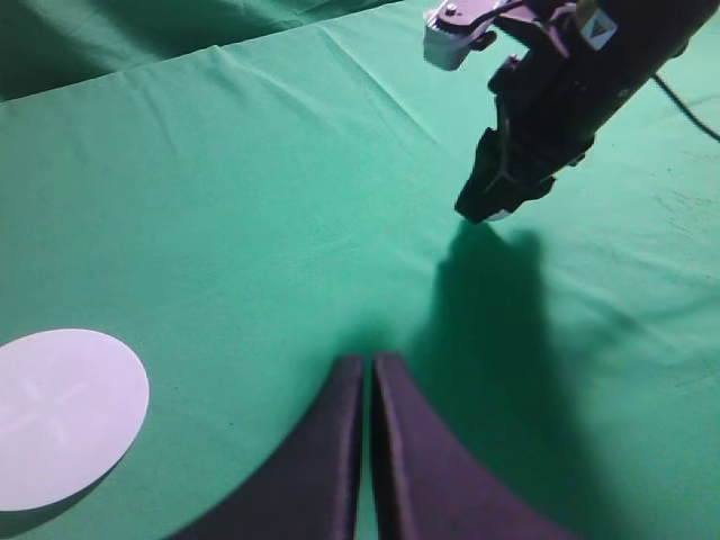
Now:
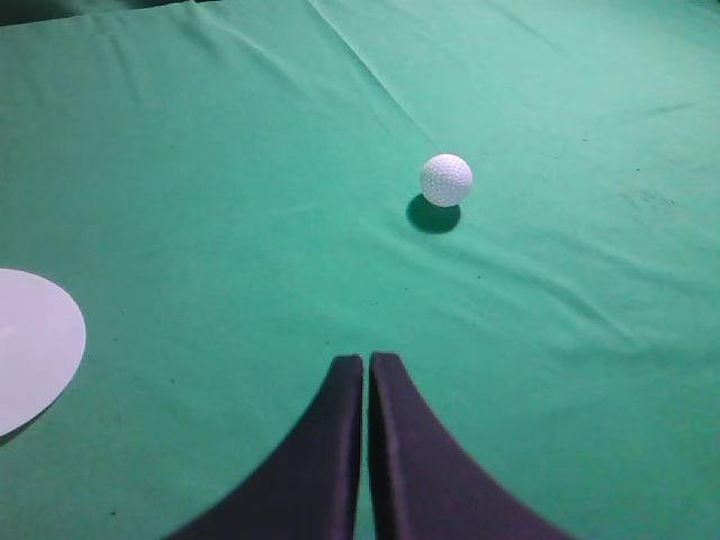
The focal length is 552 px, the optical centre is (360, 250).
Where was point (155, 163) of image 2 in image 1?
[196, 211]
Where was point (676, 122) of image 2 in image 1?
[705, 115]
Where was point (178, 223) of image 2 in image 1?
[222, 268]
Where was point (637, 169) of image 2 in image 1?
[667, 169]
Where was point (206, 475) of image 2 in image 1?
hidden
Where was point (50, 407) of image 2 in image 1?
[123, 457]
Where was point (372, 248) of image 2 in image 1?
[408, 276]
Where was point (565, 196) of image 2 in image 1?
[595, 205]
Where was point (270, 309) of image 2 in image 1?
[316, 346]
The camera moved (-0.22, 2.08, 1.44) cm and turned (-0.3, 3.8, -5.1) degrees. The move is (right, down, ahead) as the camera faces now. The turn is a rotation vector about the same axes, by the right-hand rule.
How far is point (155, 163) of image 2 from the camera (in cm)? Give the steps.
In image 1: (196, 211)
Lens distortion: small
Corrected for the turn = (196, 211) rotated by (0.3, -3.8, 5.1) degrees = (160, 191)
Shift in y = 191 − 163 = 28 px
Pixels from centre = 191 − 250 = -59 px
Depth = (focal length × move down − pixels from centre × move ahead) ÷ shift = (552 × 2.08 − (-59) × 1.44) ÷ 28 = (1148.16 − (-84.96)) ÷ 28 = 1233.12 ÷ 28 = 44.0 cm
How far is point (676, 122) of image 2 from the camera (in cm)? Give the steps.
In image 1: (705, 115)
Lens distortion: small
Corrected for the turn = (705, 115) rotated by (0.3, -3.8, 5.1) degrees = (667, 146)
Shift in y = 146 − 122 = 24 px
Pixels from centre = 146 − 250 = -104 px
Depth = (focal length × move down − pixels from centre × move ahead) ÷ shift = (552 × 2.08 − (-104) × 1.44) ÷ 24 = (1148.16 − (-149.76)) ÷ 24 = 1297.92 ÷ 24 = 54.1 cm
